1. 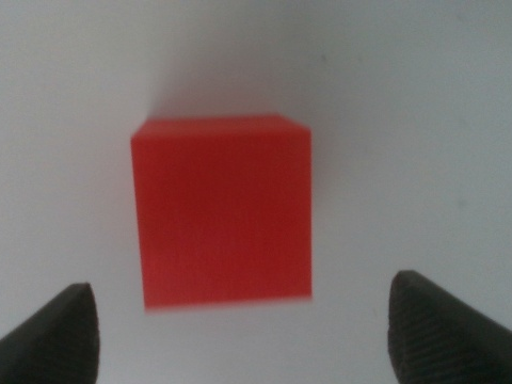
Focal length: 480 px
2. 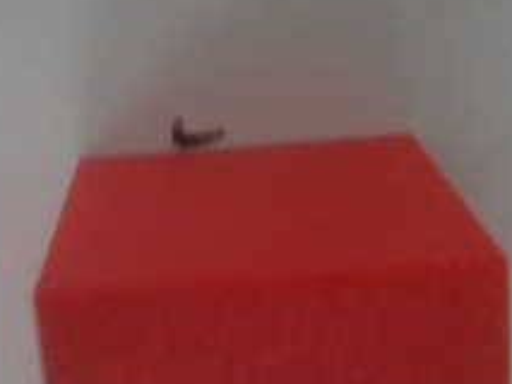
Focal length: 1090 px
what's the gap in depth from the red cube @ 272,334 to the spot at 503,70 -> The depth offset of the spot at 503,70 relative to the red cube @ 272,334 is 1.5 inches.
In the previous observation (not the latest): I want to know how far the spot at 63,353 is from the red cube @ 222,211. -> In the real scene, the spot at 63,353 and the red cube @ 222,211 are separated by 2.2 inches, point to point.
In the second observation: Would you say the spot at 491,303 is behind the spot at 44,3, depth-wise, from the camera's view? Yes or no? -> no
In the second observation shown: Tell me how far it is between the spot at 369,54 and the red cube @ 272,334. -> As the crow flies, the spot at 369,54 to the red cube @ 272,334 is 2.0 inches.
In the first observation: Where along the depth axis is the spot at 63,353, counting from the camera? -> Looking through the camera, the spot at 63,353 is about 3.8 inches away.
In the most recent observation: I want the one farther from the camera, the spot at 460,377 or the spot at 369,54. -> Of the spot at 460,377 and the spot at 369,54, the one with the larger depth is the spot at 369,54.
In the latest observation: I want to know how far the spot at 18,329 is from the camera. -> The estimated depth of the spot at 18,329 from the camera is 6.2 inches.
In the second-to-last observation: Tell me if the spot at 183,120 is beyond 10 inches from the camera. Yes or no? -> no
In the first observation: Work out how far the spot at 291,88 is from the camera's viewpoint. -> The camera is separated from the spot at 291,88 by 7.0 inches.
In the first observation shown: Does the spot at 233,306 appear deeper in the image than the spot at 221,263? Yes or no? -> yes
